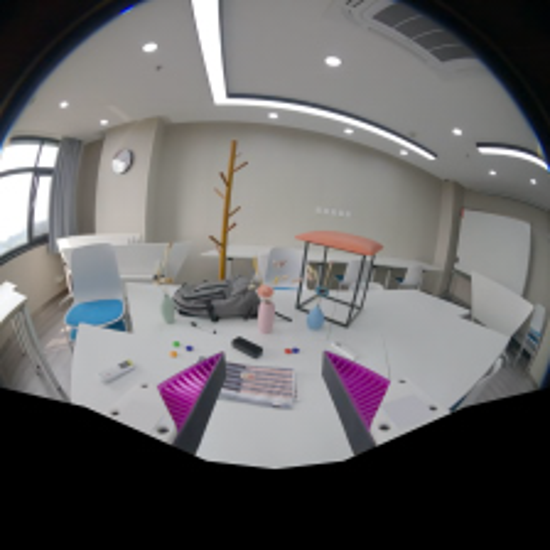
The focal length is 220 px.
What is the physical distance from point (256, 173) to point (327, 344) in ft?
8.627

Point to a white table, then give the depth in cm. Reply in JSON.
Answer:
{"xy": [271, 433], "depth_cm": 46.8}

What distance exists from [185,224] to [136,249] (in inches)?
53.19

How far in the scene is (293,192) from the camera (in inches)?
117.97

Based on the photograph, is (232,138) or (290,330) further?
(232,138)

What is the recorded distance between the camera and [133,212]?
2279 mm

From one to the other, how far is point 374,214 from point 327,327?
2.924 meters

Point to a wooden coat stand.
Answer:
[229, 209]

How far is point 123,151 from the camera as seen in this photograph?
6.331ft

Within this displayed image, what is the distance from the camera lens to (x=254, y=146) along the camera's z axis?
105.22 inches

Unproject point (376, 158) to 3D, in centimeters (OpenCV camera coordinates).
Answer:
(173.4, -197.7, 297.7)

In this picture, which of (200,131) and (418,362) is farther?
(200,131)

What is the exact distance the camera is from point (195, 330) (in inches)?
36.79

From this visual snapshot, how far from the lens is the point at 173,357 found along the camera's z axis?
0.717 metres

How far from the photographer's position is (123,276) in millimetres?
1606

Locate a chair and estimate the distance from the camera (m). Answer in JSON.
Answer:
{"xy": [99, 283], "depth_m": 1.085}

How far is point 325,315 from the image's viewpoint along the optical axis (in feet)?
4.020

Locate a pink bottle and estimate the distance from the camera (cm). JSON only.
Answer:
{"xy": [268, 310], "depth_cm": 96.2}

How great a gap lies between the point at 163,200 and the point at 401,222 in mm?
4048

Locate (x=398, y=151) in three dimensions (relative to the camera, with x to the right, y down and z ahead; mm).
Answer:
(2034, -2025, 2647)

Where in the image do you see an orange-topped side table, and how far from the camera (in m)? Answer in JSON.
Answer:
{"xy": [337, 246], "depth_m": 1.012}

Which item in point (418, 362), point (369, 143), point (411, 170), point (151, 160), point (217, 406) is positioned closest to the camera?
point (217, 406)
